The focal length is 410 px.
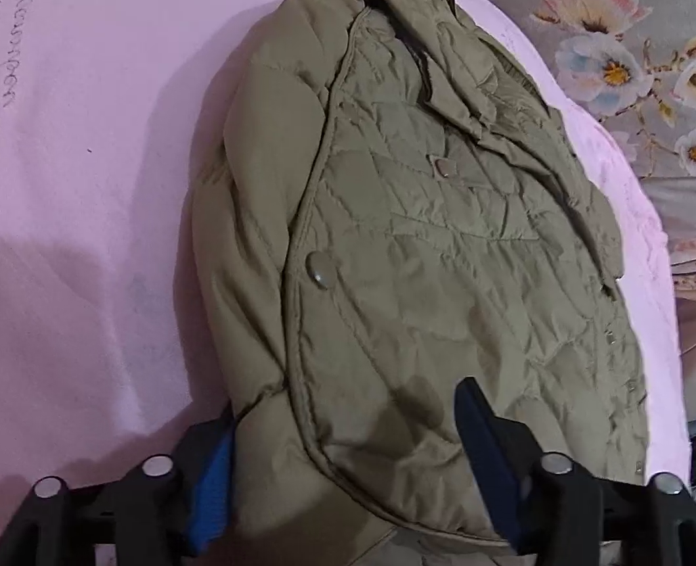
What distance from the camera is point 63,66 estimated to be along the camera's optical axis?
0.116 metres

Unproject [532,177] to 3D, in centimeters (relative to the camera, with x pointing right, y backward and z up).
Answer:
(14.0, -27.7, 8.0)

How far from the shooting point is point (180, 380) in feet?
0.385

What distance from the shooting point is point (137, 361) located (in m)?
0.111

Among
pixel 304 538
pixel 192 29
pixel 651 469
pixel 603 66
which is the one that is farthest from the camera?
pixel 603 66

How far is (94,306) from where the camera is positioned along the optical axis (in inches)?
4.22

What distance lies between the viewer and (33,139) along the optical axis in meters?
0.105

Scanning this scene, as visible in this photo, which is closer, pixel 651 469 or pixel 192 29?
pixel 192 29

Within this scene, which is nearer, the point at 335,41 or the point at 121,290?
the point at 121,290

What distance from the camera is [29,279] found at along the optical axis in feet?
0.313

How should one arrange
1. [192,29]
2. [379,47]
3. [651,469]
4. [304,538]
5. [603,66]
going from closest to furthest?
[304,538], [192,29], [379,47], [651,469], [603,66]

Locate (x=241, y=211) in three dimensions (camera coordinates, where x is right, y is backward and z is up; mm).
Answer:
(-33, -122, 22)

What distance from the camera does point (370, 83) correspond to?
0.662 ft

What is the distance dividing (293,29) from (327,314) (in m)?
0.146

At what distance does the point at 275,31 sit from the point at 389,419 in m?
0.179

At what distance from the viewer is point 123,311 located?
0.113m

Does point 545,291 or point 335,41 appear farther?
point 545,291

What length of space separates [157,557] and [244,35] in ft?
0.761

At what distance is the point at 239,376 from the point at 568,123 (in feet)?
2.487

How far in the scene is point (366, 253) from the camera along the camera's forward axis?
0.152 metres

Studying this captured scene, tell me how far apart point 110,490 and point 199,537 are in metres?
0.023

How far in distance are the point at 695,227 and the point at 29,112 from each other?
4.194 ft

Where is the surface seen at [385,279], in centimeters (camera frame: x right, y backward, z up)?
(1.4, -15.2, 0.1)
